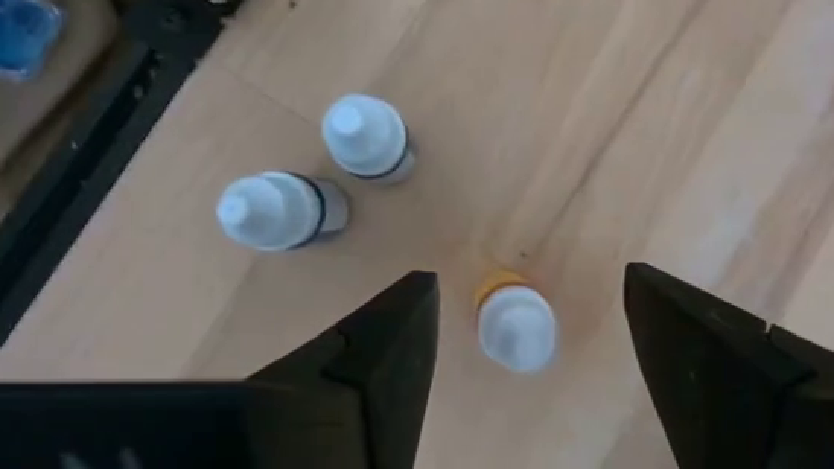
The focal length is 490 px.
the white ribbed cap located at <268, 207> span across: 16 millimetres
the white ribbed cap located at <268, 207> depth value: 96 millimetres
